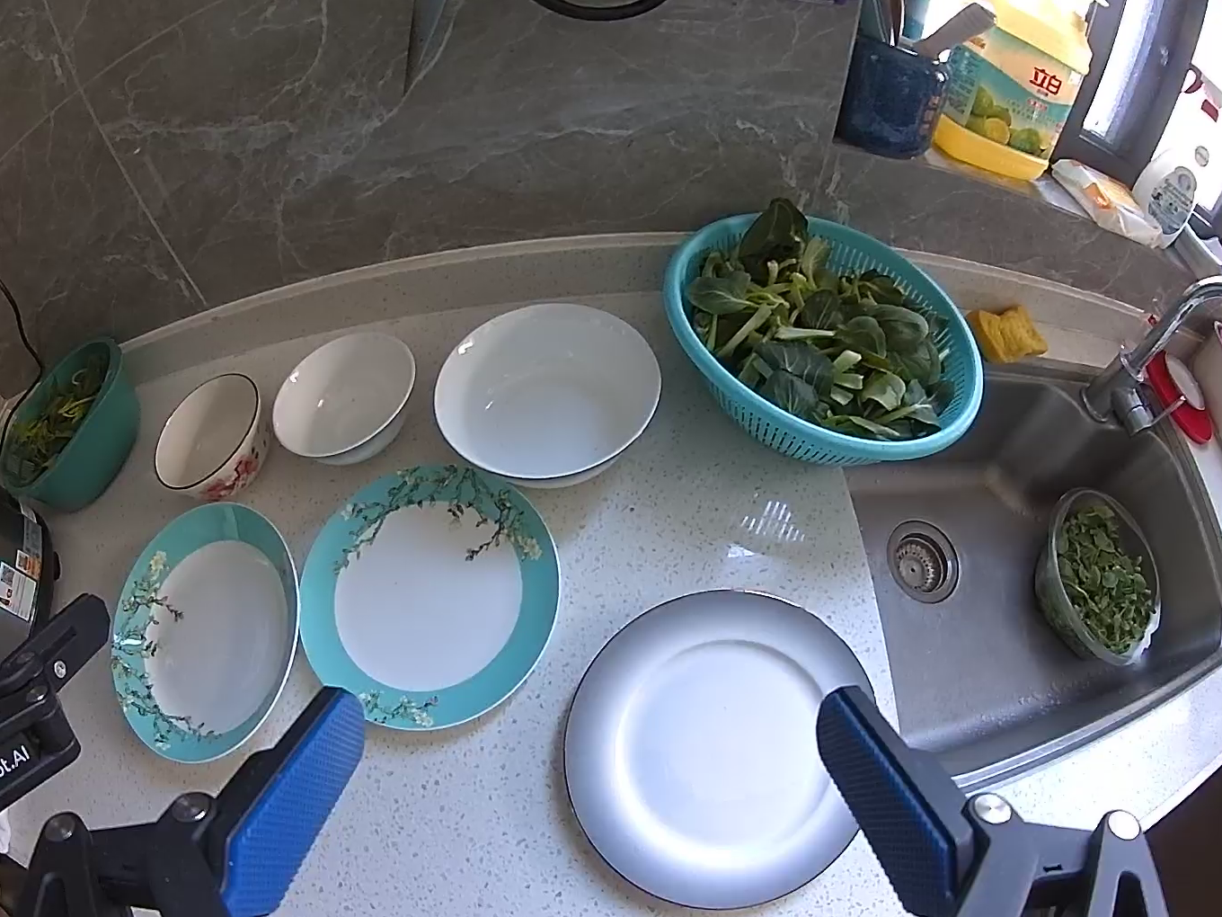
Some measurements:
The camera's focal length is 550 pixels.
(1) Someone sees this photo directly on a screen. Which half, left or right, should they look at to find the small white bowl seen at 340,406?
Solution: left
(2) For the shortest reach from an image edge to the small white bowl seen at 340,406, should the arm enter from the left or right edge?
Solution: left
